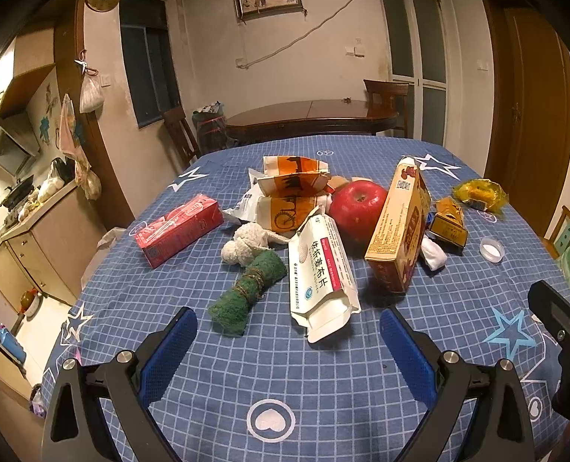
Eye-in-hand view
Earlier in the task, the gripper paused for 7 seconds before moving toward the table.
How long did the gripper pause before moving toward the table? 7 seconds
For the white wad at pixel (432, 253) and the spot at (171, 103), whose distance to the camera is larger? The spot at (171, 103) lies farther out.
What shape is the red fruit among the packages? It is round.
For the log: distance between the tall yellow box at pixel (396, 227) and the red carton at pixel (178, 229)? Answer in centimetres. About 28.3 centimeters, straight-line.
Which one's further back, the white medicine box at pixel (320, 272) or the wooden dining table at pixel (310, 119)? My answer is the wooden dining table.
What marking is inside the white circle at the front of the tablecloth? There is a white heart inside the circle.
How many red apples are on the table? There is one red apple on the table.
